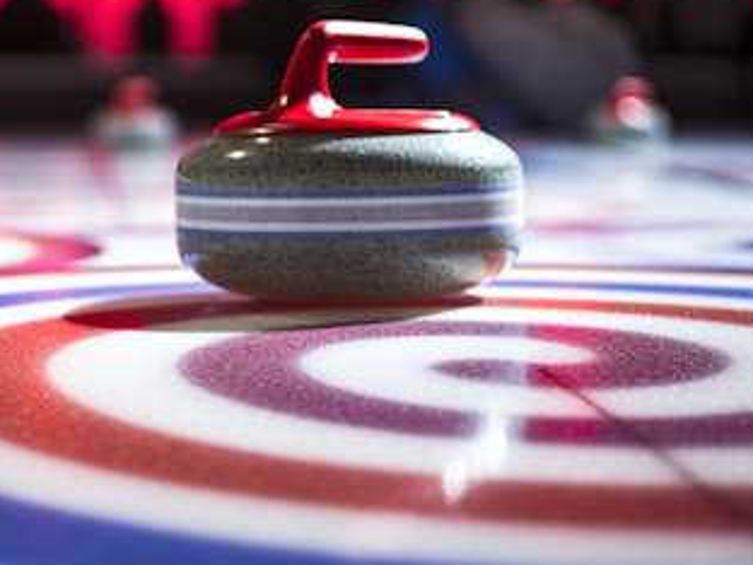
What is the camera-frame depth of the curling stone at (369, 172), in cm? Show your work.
Edge pixels: (175, 172), (522, 172)
Physical span across the line of sight: about 22.7 cm
Apparent span = 522 - 175 = 347 px
Focal length: about 1480 px
Depth = focal length * physical span / apparent span = 1480 * 22.7 / 347 = 96.8 cm
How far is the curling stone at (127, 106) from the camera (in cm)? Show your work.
Edge pixels: (88, 125), (179, 125)
Physical span across the line of sight: about 23.8 cm
Apparent span = 179 - 88 = 91 px
Depth = focal length * physical span / apparent span = 1480 * 23.8 / 91 = 387.1 cm
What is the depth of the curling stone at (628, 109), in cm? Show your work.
Edge pixels: (587, 120), (669, 120)
Physical span across the line of sight: about 20.4 cm
Apparent span = 669 - 587 = 82 px
Depth = focal length * physical span / apparent span = 1480 * 20.4 / 82 = 368.2 cm
